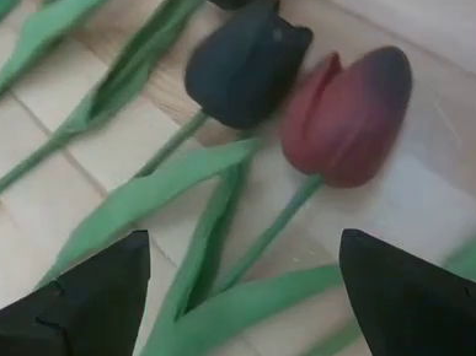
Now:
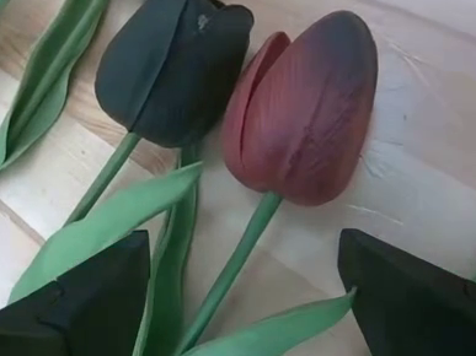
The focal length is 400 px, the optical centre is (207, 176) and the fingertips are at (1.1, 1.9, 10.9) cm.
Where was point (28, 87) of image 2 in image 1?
[116, 69]
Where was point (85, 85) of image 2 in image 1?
[161, 73]
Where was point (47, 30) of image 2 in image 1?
[142, 25]
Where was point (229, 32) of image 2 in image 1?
[295, 46]
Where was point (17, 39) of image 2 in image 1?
[106, 30]
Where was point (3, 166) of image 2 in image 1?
[83, 128]
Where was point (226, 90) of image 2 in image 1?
[287, 87]
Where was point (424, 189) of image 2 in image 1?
[426, 188]
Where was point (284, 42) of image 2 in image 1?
[338, 60]
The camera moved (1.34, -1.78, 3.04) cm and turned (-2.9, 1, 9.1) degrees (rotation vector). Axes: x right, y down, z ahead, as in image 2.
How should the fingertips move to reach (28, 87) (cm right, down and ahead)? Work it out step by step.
Match in image 1: (116, 69)
Lens distortion: small
With the camera's turn undone = (116, 69) rotated by (2.9, -1, -9.1) degrees = (90, 63)
Parallax in x = 90 − 28 = 62 px
Pixels from centre = 90 − 207 = -117 px
Depth = (focal length × move right − pixels from centre × move ahead) ÷ parallax = (400 × 1.34 − (-117) × 3.04) ÷ 62 = (536 − (-355.68)) ÷ 62 = 891.68 ÷ 62 = 14.4 cm
Right of the camera = (x − centre x) × depth ÷ focal length = (28 − 207) × 14.4 ÷ 400 = -6.4 cm
Down from the camera = (y − centre y) × depth ÷ focal length = (87 − 176) × 14.4 ÷ 400 = -3.2 cm
From the fingertips = (right, down, depth) − fingertips = (-6.4, -3.2, 14.4) − (1.1, 1.9, 10.9) = (-7.5, -5.1, 3.5) cm
Between the fingers? no
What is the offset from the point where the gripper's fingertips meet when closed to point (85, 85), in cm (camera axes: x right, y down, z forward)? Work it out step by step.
Match in image 1: (161, 73)
Lens distortion: small
With the camera's turn undone = (161, 73) rotated by (2.9, -1, -9.1) degrees = (136, 60)
Parallax in x = 136 − 85 = 51 px
Pixels from centre = 136 − 207 = -71 px
Depth = (focal length × move right − pixels from centre × move ahead) ÷ parallax = (400 × 1.34 − (-71) × 3.04) ÷ 51 = (536 − (-215.84)) ÷ 51 = 751.84 ÷ 51 = 14.7 cm
Right of the camera = (x − centre x) × depth ÷ focal length = (85 − 207) × 14.7 ÷ 400 = -4.5 cm
Down from the camera = (y − centre y) × depth ÷ focal length = (85 − 176) × 14.7 ÷ 400 = -3.3 cm
From the fingertips = (right, down, depth) − fingertips = (-4.5, -3.3, 14.7) − (1.1, 1.9, 10.9) = (-5.6, -5.2, 3.8) cm
Between the fingers? no
